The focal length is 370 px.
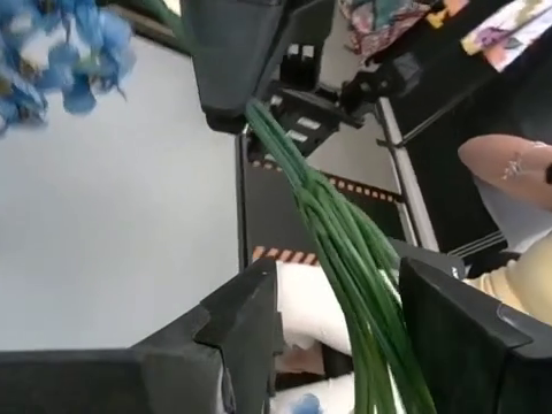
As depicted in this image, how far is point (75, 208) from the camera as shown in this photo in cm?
40.2

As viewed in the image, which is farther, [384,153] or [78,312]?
[384,153]

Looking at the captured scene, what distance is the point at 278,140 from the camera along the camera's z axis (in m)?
0.12

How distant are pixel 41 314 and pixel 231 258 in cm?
20.2

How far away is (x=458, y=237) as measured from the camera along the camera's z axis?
1937 mm

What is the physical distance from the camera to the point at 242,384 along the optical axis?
0.07 m

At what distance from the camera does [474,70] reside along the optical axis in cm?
199.1

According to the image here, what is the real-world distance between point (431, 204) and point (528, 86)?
773mm

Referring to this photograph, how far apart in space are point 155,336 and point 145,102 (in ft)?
1.61

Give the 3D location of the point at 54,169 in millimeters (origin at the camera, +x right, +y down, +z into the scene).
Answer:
(-231, -39, 408)

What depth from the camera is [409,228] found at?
214.5 centimetres

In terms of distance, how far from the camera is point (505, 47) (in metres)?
1.84

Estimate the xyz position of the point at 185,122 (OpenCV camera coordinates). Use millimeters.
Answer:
(-124, -117, 529)

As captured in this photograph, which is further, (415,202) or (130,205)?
(415,202)

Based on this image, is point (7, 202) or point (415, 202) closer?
point (7, 202)

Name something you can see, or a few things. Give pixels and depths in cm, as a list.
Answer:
- stems (335, 240): 10.1 cm

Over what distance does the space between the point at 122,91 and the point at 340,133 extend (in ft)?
6.02

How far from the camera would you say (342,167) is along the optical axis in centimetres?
206.5
